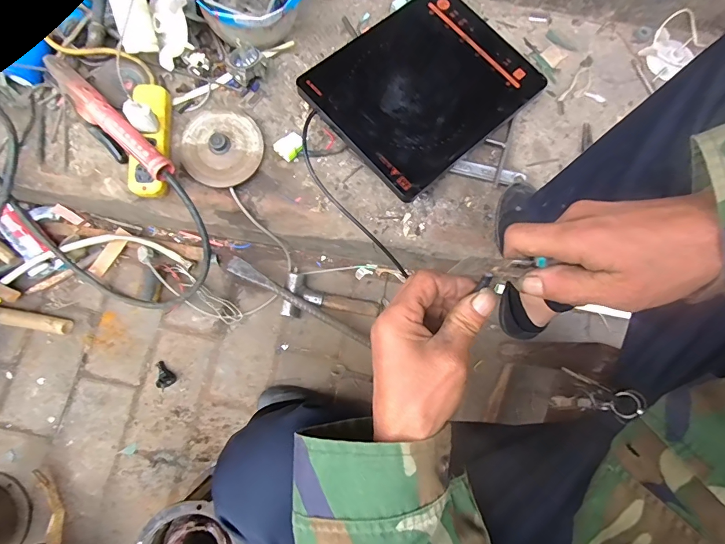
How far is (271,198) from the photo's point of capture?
71.1 centimetres

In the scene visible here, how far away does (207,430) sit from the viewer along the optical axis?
2.537 feet

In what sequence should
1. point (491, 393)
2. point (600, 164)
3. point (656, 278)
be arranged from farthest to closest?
point (491, 393) → point (600, 164) → point (656, 278)

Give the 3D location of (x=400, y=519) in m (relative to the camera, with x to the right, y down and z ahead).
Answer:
(0.025, 0.161, 0.253)

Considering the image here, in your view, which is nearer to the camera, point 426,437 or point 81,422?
point 426,437

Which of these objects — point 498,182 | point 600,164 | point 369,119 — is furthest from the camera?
point 498,182

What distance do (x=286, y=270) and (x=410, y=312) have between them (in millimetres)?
589

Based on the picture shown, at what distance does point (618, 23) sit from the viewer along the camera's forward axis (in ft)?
2.58

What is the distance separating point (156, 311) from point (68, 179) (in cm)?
29.0

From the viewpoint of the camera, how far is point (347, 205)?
692 millimetres

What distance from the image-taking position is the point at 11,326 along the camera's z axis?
0.77 metres

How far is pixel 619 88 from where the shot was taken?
758 mm

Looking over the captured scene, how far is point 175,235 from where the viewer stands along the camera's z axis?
2.755 feet

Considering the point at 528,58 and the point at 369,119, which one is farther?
the point at 528,58

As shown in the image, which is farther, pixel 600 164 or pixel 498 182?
pixel 498 182

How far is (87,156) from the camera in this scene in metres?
0.70

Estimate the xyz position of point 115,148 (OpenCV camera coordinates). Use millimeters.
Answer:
(-430, -215, 680)

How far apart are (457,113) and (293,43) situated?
33.8 cm

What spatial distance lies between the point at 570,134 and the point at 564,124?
0.91 inches

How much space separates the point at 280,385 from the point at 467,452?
1.566ft

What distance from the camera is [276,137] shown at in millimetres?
722

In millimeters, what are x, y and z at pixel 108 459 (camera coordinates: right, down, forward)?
(-491, 364, 756)

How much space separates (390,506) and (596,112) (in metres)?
0.80
